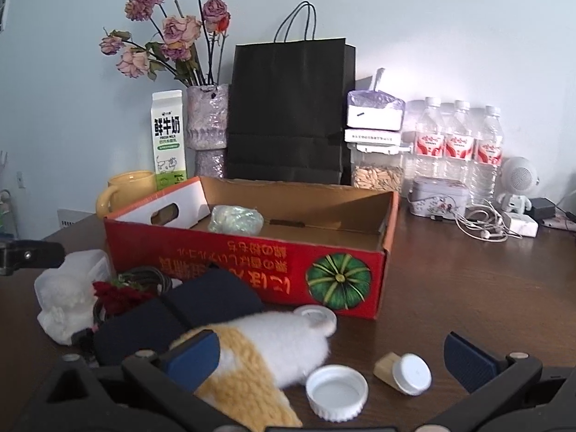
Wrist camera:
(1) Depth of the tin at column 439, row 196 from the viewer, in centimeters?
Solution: Somewhere near 61.2 cm.
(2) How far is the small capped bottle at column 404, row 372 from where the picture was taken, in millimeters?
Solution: That's 233 mm.
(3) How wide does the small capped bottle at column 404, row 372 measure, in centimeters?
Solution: 3.1 cm wide.
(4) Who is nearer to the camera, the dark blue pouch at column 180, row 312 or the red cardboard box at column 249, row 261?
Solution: It's the dark blue pouch.
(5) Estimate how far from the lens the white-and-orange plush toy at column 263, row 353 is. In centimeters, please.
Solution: Its depth is about 20.1 cm.
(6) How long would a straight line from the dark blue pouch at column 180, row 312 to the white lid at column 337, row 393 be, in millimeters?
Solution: Around 131 mm.
